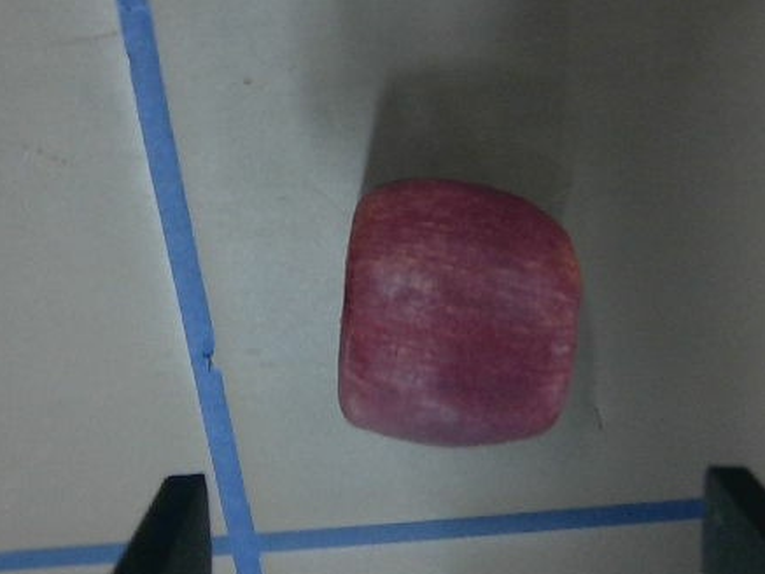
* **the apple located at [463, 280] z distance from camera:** 8.3 in
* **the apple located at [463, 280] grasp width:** 2.5 in
